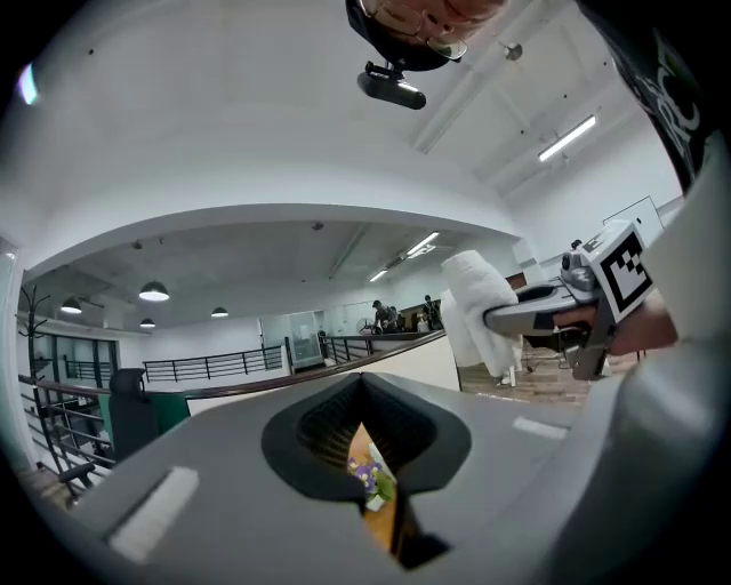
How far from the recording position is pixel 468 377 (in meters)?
2.312

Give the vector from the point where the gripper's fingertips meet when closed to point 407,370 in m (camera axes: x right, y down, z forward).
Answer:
(0.278, 0.483, 0.983)

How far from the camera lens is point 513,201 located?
9.556ft

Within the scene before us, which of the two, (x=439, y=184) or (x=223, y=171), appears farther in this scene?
(x=439, y=184)

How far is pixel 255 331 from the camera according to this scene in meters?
4.625

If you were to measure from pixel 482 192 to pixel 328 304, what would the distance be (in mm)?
4759

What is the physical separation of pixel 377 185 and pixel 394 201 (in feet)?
0.704

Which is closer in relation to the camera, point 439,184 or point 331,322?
point 439,184

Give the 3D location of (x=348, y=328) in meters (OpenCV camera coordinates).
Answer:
(-0.498, 1.138, 5.254)

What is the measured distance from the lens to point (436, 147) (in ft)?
6.614

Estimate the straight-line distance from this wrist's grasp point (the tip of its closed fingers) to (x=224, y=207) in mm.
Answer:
1320

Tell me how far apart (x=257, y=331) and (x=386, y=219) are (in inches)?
197.49

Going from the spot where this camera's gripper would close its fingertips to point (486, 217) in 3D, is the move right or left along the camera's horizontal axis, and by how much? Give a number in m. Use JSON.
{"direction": "right", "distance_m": 1.843}

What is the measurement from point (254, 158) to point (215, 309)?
470.4cm

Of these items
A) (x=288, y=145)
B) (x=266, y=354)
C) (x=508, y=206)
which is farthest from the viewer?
(x=266, y=354)

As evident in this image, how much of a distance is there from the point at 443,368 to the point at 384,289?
158.12 inches

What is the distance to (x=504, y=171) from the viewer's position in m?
2.489

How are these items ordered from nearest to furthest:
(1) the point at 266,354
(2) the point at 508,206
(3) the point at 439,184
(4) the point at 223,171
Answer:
(4) the point at 223,171, (3) the point at 439,184, (2) the point at 508,206, (1) the point at 266,354

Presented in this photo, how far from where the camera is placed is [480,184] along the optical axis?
8.188 feet

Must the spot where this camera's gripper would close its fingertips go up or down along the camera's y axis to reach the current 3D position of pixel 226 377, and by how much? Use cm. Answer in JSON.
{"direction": "down", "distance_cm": 219.9}

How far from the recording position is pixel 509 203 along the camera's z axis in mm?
2971

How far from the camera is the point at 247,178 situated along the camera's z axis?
3.132ft

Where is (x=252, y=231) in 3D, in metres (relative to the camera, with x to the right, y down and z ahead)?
(-1.954, -1.058, 2.616)

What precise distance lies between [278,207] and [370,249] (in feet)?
10.701

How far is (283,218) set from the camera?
1.163 meters

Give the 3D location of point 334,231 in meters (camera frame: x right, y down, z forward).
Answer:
(-0.613, -1.203, 3.288)

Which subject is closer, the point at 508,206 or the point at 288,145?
the point at 288,145
